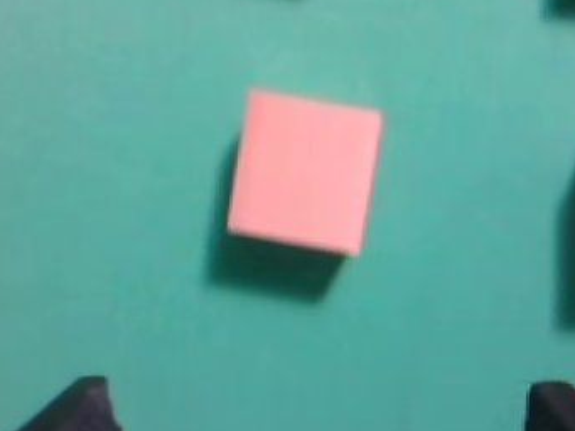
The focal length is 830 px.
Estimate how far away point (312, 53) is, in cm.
20.8
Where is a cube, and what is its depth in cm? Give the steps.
Location: (306, 172)
Opposite edges: (292, 245), (319, 101)
Size in the image = sqrt((319 - 292)^2 + (245 - 101)^2) = 147 px
Real size: about 3.3 cm
Depth = focal length * real size / size in the image = 830 * 3.3 / 147 = 18.6 cm
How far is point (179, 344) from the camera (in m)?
0.213
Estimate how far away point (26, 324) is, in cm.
21.3
